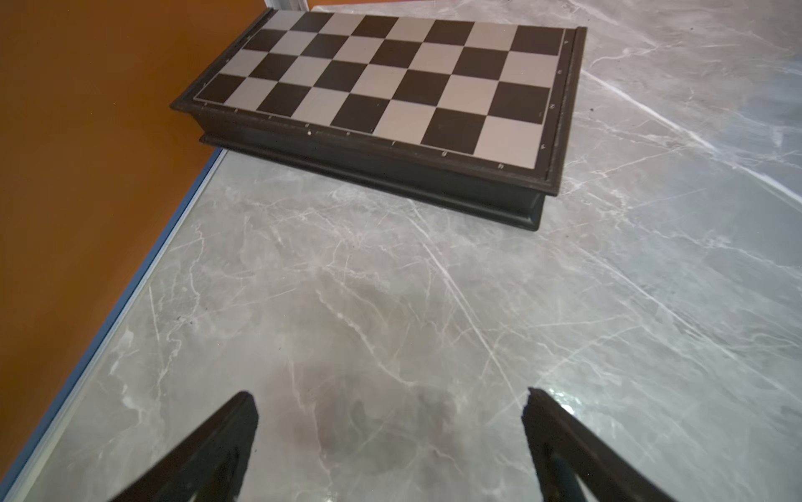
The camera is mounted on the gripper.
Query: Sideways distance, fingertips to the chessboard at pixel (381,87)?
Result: left by 0.8 cm
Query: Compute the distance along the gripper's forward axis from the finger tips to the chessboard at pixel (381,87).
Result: about 18.5 cm
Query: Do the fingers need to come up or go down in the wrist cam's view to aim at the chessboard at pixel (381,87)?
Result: up
